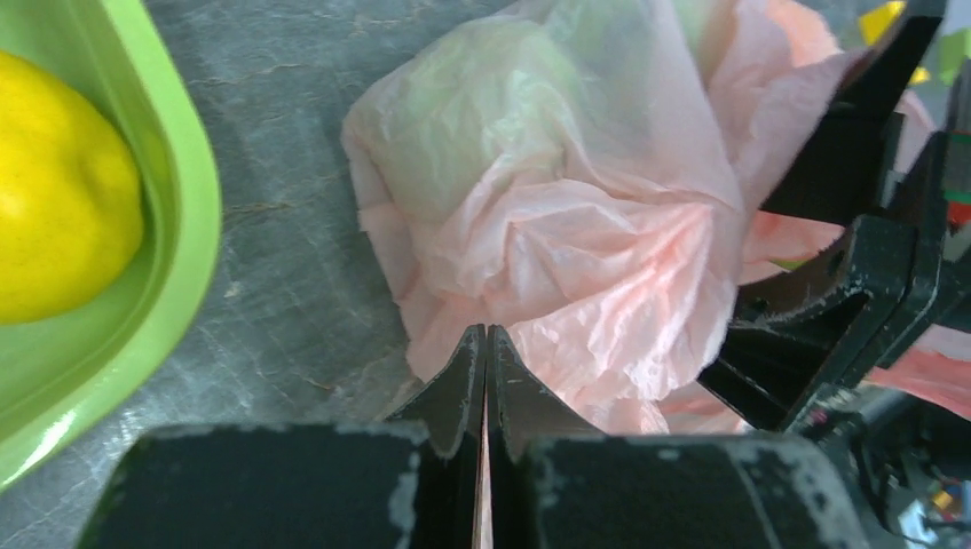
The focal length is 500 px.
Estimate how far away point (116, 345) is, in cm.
11.7
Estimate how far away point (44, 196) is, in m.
0.12
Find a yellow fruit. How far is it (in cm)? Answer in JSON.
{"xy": [72, 223], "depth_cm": 12.9}
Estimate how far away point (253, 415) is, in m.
0.19
